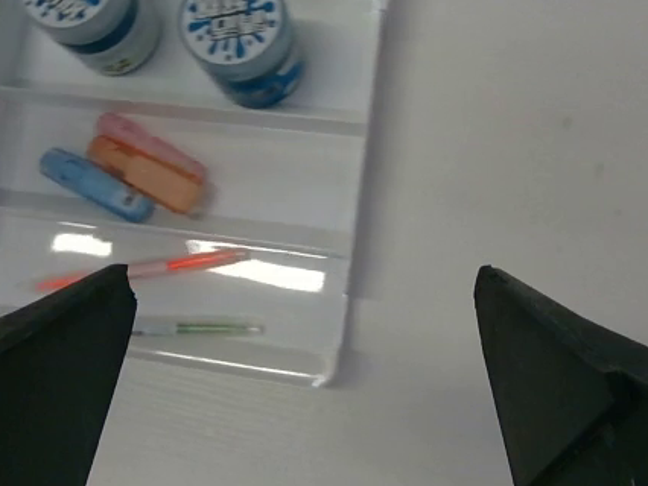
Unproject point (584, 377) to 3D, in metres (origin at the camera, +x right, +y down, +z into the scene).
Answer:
(0.038, 0.019, 0.087)

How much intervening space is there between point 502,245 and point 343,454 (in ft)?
0.53

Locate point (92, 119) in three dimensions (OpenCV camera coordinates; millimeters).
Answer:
(-162, -87, 411)

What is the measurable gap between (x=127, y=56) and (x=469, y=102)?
0.753 ft

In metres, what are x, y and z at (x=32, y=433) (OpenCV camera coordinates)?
(-0.049, 0.032, 0.102)

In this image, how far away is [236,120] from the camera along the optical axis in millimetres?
394

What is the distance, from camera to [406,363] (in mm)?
372

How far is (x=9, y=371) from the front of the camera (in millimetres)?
94

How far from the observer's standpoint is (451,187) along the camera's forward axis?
0.38 meters

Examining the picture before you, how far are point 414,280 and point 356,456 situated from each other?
0.368 feet

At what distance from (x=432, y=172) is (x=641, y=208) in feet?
0.43

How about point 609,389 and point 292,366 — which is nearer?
point 609,389

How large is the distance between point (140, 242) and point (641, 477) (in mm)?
362

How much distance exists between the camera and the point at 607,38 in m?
0.38

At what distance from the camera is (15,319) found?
106 millimetres

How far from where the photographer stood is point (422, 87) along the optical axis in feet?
1.28

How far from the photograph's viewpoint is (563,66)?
38.2cm

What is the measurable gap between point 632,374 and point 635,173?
1.086 feet

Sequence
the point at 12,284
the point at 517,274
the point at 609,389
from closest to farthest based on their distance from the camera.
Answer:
the point at 609,389, the point at 517,274, the point at 12,284

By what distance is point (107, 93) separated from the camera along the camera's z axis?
1.354ft

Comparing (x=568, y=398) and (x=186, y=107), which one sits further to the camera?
(x=186, y=107)

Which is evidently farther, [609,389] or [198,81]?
[198,81]

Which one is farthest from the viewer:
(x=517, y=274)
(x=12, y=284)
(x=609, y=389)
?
(x=12, y=284)
